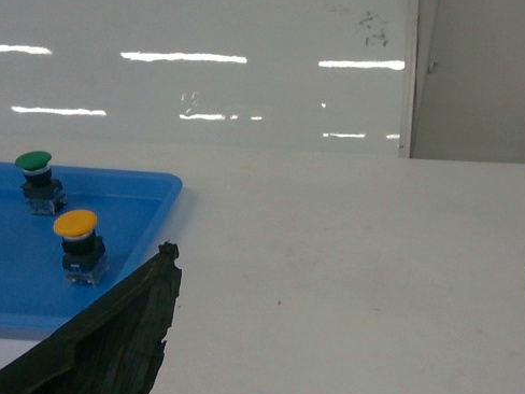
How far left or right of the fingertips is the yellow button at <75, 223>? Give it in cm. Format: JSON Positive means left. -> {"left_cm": 24.5}
